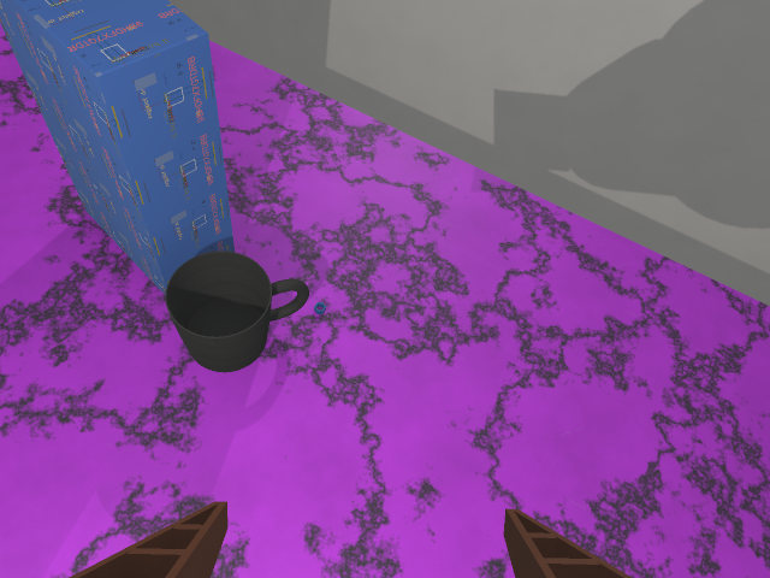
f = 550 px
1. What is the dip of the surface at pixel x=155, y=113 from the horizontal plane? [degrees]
90°
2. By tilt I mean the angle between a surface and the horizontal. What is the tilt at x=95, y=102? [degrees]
90°
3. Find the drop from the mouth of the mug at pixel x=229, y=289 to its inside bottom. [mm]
65 mm
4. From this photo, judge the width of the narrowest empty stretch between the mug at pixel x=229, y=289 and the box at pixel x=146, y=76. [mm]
21 mm
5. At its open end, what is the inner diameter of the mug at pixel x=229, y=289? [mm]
76 mm
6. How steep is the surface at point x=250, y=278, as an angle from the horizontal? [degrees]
86°
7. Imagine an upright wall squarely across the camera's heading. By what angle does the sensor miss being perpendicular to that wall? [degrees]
34°
